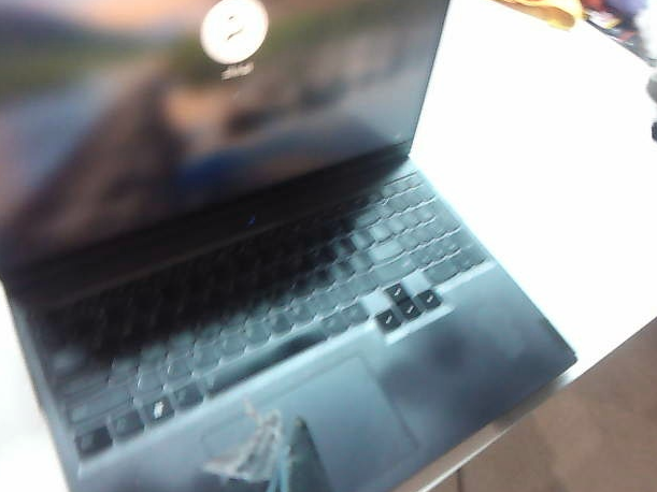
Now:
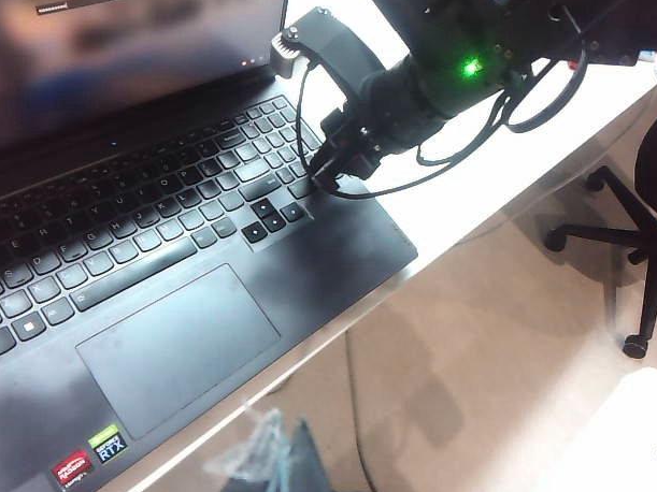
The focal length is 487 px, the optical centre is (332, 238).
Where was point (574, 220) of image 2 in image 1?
out of view
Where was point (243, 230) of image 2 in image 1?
[375, 317]
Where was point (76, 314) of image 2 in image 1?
[205, 398]
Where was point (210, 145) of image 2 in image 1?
[343, 224]
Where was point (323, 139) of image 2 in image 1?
[458, 219]
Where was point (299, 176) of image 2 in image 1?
[435, 260]
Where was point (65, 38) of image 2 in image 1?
[219, 123]
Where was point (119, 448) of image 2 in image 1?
out of view
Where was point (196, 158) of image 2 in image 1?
[329, 238]
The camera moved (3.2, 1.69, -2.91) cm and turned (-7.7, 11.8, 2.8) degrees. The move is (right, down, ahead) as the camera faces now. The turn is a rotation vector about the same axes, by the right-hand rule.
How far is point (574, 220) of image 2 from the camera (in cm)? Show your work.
Match in image 1: out of view, so can't triangulate
Depth: about 169.2 cm
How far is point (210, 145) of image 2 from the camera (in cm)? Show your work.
Match in image 1: (343, 224)
Lens distortion: small
With the camera's turn undone = (343, 224) rotated by (7.7, -11.8, -2.8) degrees = (239, 159)
Disparity in x = 239 - 210 = 29 px
Pixels from centre = 239 - 332 = -93 px
Depth = (focal length * move right - pixels from centre * move ahead) / disparity = (487 * 3.2 - (-93) * (-2.91)) / 29 = (1558.4 - 270.63) / 29 = 1287.77 / 29 = 44.4 cm
